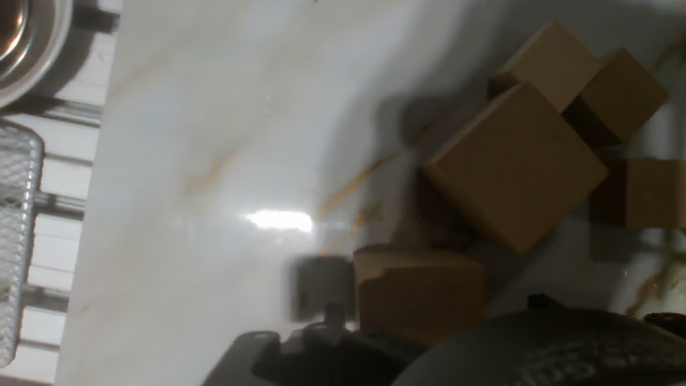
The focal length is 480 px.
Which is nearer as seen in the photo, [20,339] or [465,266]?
[465,266]

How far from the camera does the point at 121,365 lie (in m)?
0.233

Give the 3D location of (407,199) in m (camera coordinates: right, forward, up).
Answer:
(0.028, 0.236, -0.002)

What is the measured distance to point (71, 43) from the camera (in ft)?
0.752

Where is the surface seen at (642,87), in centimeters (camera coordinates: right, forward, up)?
(12.7, 21.2, 4.7)

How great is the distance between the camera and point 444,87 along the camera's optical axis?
23.5 centimetres

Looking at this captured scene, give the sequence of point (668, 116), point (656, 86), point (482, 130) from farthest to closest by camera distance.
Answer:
point (668, 116), point (656, 86), point (482, 130)

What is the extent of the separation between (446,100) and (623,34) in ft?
0.304

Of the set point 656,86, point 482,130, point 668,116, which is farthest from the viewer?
point 668,116

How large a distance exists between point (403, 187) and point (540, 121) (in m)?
0.072

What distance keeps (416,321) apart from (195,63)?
0.155 metres

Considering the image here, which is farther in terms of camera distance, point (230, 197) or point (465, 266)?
point (230, 197)

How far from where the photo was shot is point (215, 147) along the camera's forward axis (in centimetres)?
23.2

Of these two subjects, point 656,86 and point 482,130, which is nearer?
point 482,130

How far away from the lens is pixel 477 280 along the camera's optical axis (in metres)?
0.190

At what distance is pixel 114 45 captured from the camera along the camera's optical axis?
0.230m

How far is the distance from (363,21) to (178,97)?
0.313ft

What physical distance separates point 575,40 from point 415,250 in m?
0.116

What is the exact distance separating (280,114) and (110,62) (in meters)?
0.083

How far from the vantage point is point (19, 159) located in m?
0.226

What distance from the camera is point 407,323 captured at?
0.616 feet

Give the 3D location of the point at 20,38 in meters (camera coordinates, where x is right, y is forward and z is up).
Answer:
(-0.145, 0.214, 0.069)

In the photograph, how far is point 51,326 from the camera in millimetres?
232
